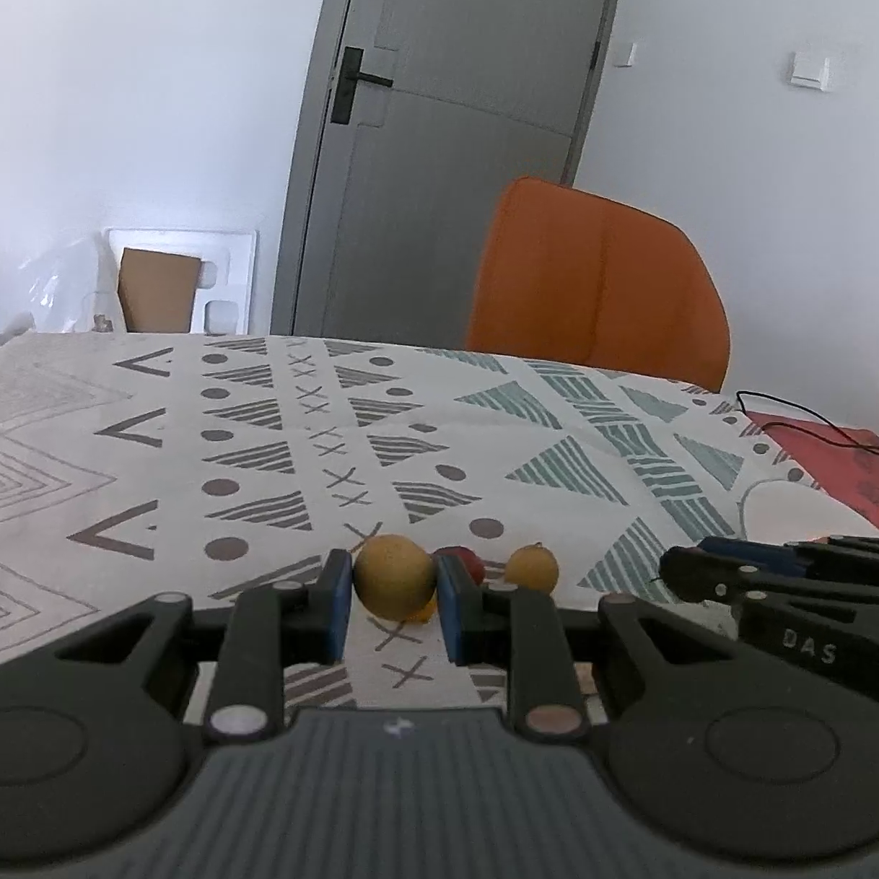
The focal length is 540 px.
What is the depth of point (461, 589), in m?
0.113
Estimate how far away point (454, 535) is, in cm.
25.1
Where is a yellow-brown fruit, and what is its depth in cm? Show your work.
Pixel: (392, 567)
Edge pixels: (370, 611), (415, 544)
Span in pixels = √((415 - 370)² + (611 - 544)²) = 81 px
Actual span ≈ 2.2 cm
Distance = focal length × actual span / span in pixels = 540 × 2.2 / 81 = 14.7 cm
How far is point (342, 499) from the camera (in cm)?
25.9
